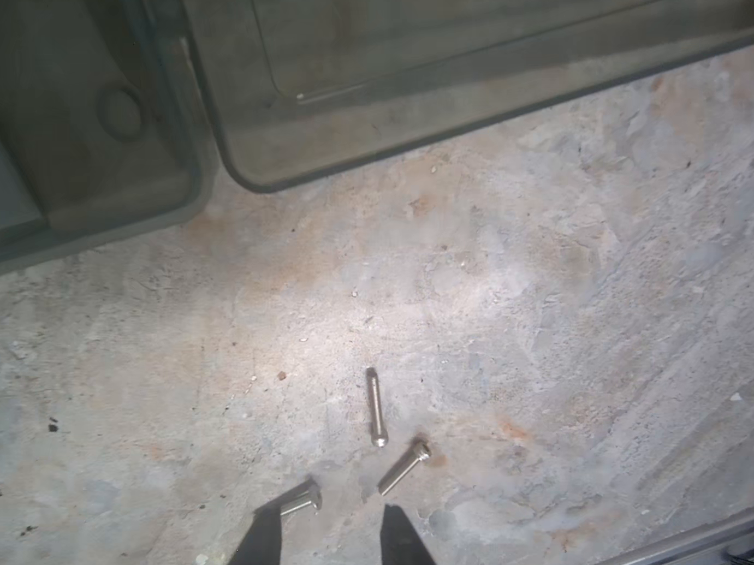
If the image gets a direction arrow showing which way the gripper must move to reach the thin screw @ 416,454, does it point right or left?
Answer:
right
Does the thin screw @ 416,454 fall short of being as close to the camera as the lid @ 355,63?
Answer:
yes
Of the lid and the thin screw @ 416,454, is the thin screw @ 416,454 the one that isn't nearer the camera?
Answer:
yes
